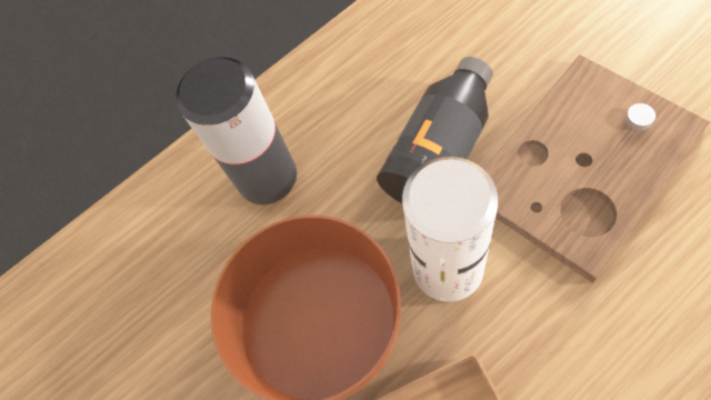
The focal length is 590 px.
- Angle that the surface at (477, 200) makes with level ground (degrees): 0
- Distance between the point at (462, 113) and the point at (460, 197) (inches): 5.3
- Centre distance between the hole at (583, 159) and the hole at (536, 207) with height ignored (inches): 2.2
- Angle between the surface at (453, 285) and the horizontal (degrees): 90
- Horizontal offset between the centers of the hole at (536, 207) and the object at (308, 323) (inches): 7.3
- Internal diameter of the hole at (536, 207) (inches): 0.4
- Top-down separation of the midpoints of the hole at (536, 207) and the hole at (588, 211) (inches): 1.5
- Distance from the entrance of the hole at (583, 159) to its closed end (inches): 0.4
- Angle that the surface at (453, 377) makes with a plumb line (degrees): 89
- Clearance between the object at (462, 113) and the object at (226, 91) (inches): 2.8
